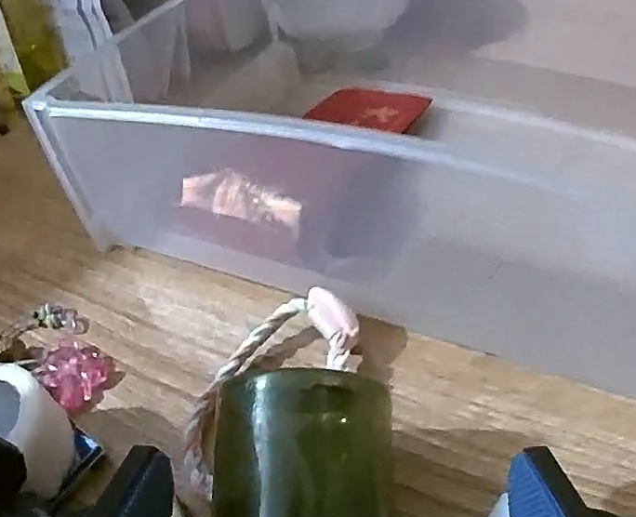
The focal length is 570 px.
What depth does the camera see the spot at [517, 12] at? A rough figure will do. From the viewpoint of this photo, the spot at [517, 12] is 24 cm away.
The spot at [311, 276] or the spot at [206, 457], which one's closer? In the depth comparison of the spot at [206, 457] and the spot at [311, 276], the closer one is the spot at [206, 457].
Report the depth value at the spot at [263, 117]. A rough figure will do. The spot at [263, 117] sits 15 cm from the camera.
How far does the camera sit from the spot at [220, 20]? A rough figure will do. The camera sees the spot at [220, 20] at a depth of 27 cm.
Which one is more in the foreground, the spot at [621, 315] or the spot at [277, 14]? Comparing the spot at [621, 315] with the spot at [277, 14], the nearer to the camera is the spot at [621, 315].
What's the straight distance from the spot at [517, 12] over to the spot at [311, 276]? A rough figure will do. As the crow flies, the spot at [517, 12] to the spot at [311, 276] is 16 cm.
